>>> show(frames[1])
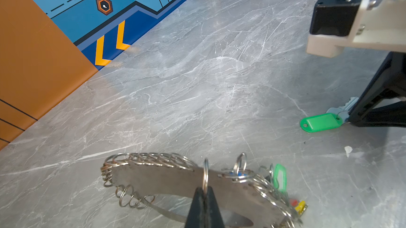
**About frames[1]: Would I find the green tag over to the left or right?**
right

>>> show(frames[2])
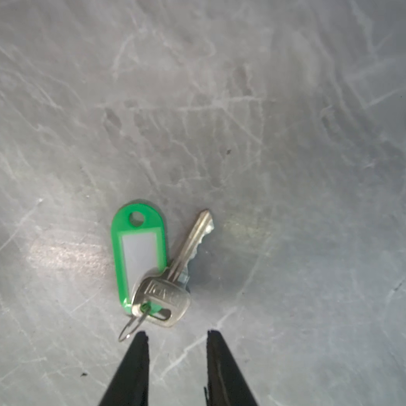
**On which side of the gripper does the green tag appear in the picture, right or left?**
left

